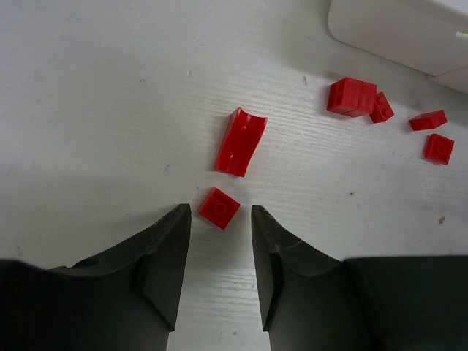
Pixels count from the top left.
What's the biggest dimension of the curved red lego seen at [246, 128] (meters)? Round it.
0.03
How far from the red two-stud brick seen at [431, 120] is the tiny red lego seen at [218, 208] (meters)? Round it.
0.13
